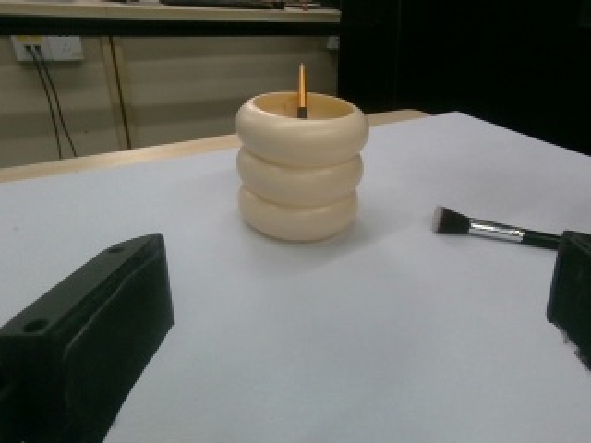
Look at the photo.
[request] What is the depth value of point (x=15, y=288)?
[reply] Somewhere near 26.5 cm.
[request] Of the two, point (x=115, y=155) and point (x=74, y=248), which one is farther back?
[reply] Point (x=115, y=155) is the farther one.
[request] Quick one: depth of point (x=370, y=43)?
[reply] It's 141.2 cm away.
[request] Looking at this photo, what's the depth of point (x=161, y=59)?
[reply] It's 143.5 cm away.
